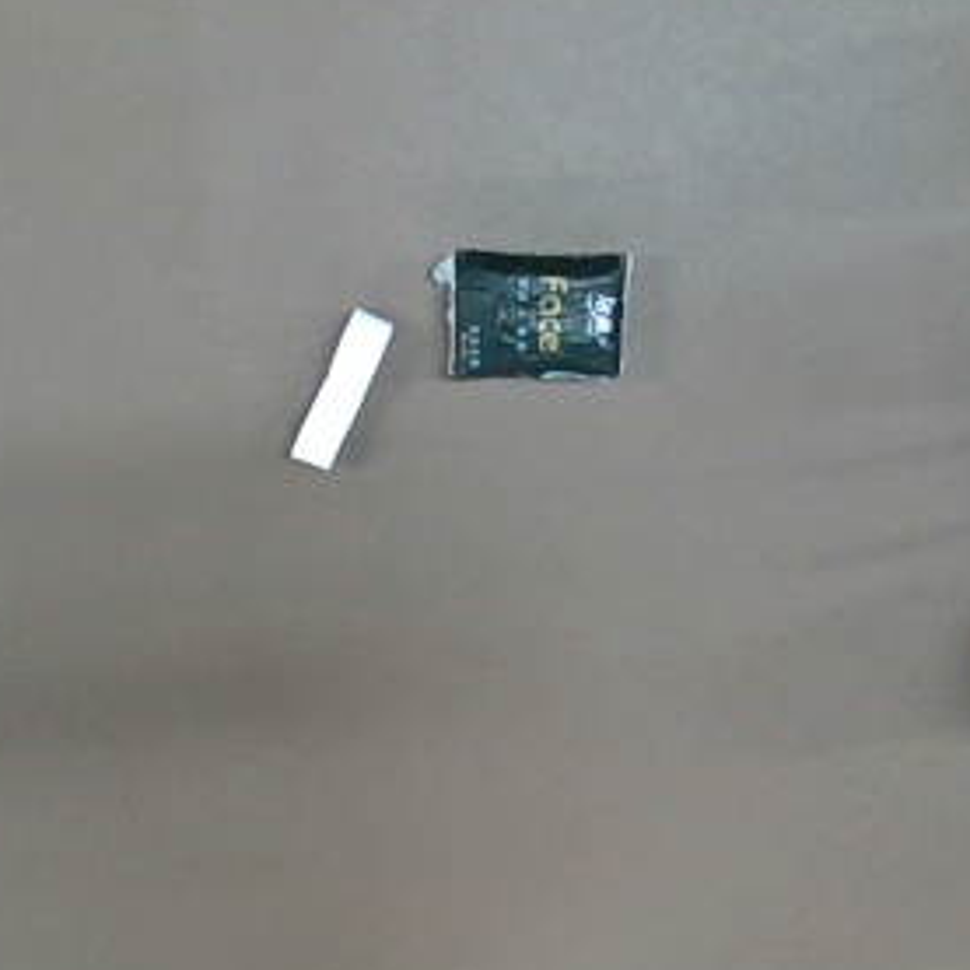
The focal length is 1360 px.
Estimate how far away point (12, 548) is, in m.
0.623
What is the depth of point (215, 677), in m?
0.639
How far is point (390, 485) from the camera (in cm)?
61.6
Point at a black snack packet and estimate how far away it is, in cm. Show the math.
Pixel: (534, 316)
Edge pixels: (449, 316), (625, 316)
Size in the image = 625 - 449 = 176 px
Real size ≈ 7.5 cm
Distance = focal length * real size / size in the image = 1360 * 7.5 / 176 = 58.0 cm
